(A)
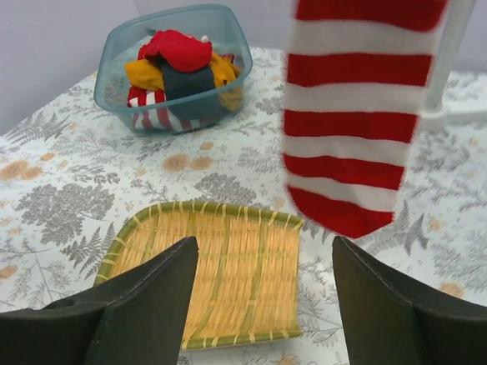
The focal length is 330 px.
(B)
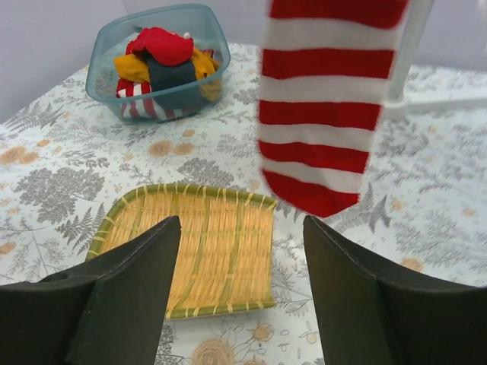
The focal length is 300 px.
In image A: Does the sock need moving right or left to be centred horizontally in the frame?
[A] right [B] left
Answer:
B
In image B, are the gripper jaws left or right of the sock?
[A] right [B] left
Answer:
B
